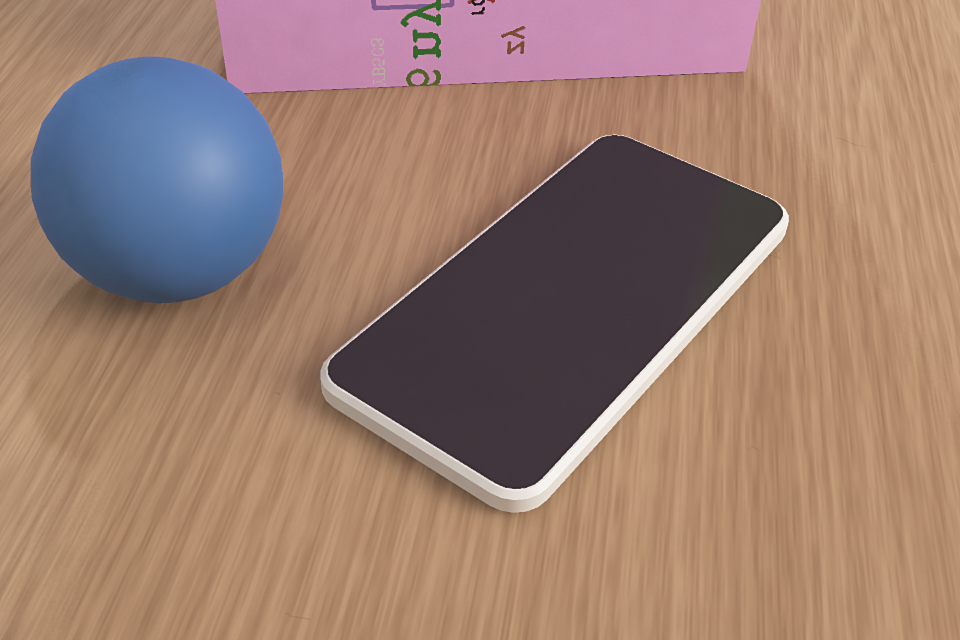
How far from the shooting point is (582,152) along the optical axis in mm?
370

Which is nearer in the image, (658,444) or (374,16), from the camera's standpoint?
(658,444)

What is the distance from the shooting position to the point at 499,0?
0.391 metres

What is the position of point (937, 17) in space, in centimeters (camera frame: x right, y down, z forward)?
(18.4, -12.1, 45.7)

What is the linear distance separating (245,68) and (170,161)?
0.126 metres

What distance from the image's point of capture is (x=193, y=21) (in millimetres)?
441

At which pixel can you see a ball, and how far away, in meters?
(156,179), 0.281 meters

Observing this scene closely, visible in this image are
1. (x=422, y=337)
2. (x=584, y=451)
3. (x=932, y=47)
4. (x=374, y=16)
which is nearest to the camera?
(x=584, y=451)

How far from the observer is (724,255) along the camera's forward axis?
335 millimetres

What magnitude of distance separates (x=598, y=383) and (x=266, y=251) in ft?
0.370

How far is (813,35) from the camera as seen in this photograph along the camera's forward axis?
1.459 ft

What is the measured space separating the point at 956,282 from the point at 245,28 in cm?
24.4

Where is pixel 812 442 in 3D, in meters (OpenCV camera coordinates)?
(0.086, 0.032, 0.294)

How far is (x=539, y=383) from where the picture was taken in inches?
11.65

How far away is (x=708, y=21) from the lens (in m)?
0.406

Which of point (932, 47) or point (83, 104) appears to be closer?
point (83, 104)

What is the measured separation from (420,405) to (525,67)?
0.169m

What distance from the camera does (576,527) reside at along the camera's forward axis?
273 millimetres
